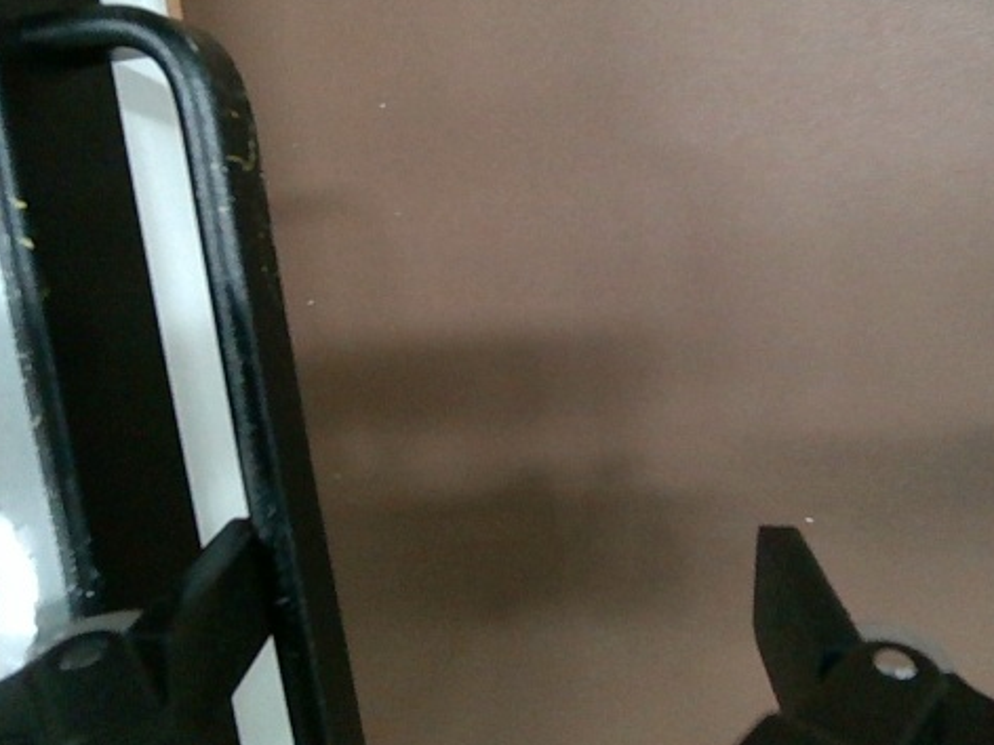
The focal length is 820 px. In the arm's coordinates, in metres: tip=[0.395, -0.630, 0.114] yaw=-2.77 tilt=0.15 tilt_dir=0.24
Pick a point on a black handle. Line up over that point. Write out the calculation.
Black handle: pixel (236, 360)
Where the gripper would land: (593, 415)
Offset right in the picture ≈ -0.040 m
Offset up in the picture ≈ 0.048 m
Picture right, in the arm's axes = (cos(yaw), sin(yaw)) = (cos(-2.77), sin(-2.77)) = (-0.932, -0.363)
Picture up, in the arm's axes = (-sin(yaw), cos(yaw)) = (0.363, -0.932)
Move = offset right · picture right + offset up · picture up = -0.040 · (-0.932, -0.363) + 0.048 · (0.363, -0.932) = (0.055, -0.030) m
Goal = tip + move = (0.395, -0.630) + (0.055, -0.030) = (0.450, -0.660) m
Length of the move = √(0.055² + (-0.030)²) = 0.063 m
Already lined up (within 0.02 m)? 0.063 ≥ 0.02, so no
